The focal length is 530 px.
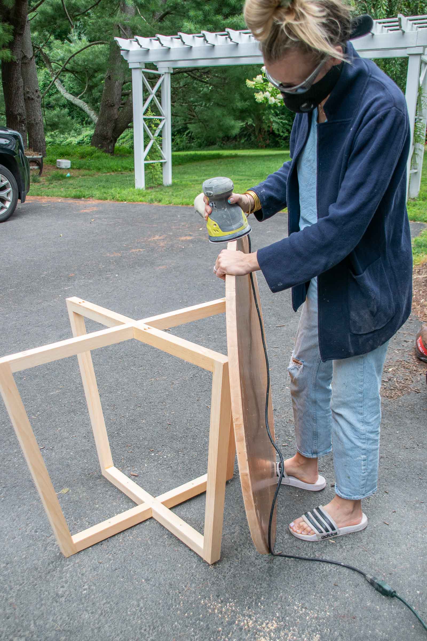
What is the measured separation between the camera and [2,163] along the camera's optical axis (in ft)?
27.6

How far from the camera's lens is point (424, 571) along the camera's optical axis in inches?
81.0

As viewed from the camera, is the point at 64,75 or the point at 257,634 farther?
the point at 64,75

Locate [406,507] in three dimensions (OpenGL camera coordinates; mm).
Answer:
(891, -864, -2432)

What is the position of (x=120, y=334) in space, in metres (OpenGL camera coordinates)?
(-0.38, -0.06, -2.15)

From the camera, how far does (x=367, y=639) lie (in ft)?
5.80

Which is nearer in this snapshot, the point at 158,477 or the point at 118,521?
the point at 118,521

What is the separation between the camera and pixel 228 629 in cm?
181

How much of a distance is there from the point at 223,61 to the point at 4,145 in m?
5.42

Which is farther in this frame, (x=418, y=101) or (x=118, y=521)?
(x=418, y=101)

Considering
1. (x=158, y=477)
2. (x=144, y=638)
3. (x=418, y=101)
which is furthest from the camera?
(x=418, y=101)

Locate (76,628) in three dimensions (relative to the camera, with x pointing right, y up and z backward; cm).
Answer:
(-48, -107, -182)

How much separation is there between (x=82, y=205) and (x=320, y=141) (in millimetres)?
9392

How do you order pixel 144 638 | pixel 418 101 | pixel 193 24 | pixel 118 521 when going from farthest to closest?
pixel 193 24
pixel 418 101
pixel 118 521
pixel 144 638

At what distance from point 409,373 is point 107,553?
96.3 inches

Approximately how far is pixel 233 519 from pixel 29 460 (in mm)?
960

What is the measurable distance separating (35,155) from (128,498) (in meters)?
13.2

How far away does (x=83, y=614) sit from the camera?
6.16ft

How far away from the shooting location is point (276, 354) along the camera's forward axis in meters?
4.05

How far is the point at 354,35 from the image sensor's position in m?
1.67

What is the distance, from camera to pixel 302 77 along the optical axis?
5.45ft

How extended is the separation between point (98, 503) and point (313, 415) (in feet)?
3.62

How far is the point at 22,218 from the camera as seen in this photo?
30.0 feet
